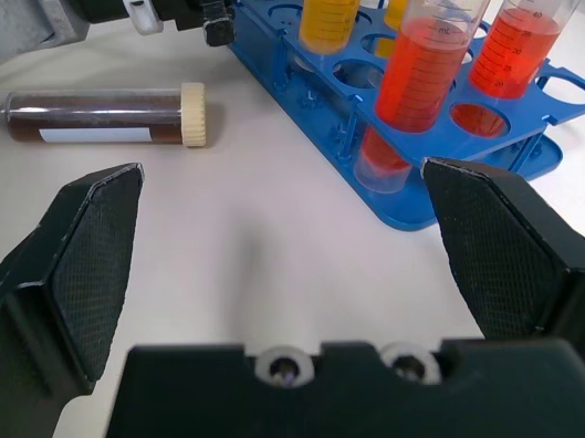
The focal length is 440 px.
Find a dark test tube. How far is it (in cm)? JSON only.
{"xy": [102, 117], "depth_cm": 21.8}
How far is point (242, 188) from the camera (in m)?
0.220
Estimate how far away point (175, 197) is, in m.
0.213
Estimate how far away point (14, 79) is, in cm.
27.3
